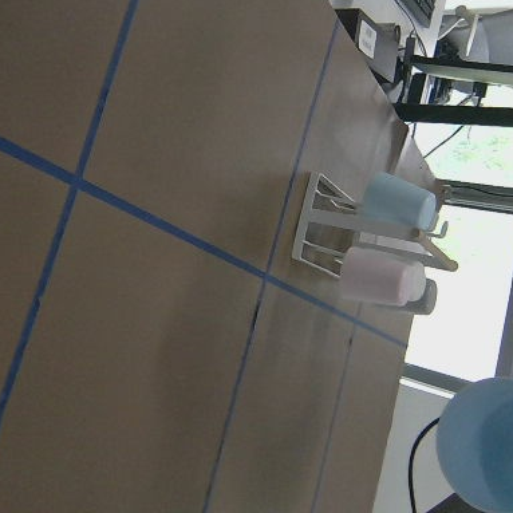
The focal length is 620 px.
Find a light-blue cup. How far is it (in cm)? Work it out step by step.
Position in the image: (391, 198)
Opposite edges: (364, 191), (436, 212)
Apparent size = √((436 - 364)² + (212 - 191)²) = 75 px
Real size ≈ 10.3 cm
Depth = focal length · real size / apparent size = 620 · 10.3 / 75 = 85.1 cm
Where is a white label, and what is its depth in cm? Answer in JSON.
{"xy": [367, 34], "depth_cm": 112.5}
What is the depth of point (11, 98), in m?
0.476
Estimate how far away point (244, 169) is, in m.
0.770
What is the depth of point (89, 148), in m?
0.549
